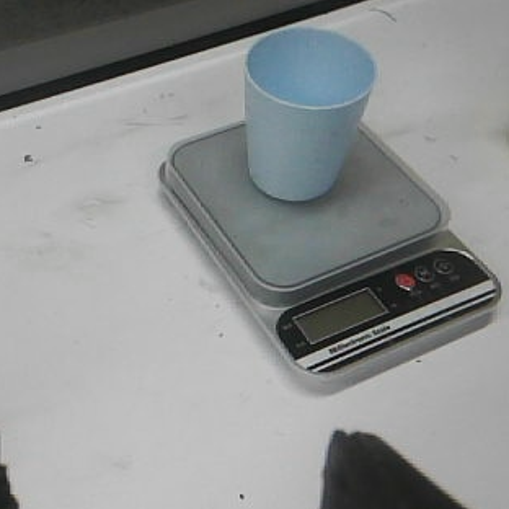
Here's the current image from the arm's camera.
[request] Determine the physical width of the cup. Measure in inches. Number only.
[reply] 2.6
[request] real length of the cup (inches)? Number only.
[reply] 4.0
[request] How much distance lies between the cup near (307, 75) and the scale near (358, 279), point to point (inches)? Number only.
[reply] 5.0
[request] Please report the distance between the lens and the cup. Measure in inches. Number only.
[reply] 19.3
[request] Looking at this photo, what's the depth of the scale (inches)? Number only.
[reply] 18.9
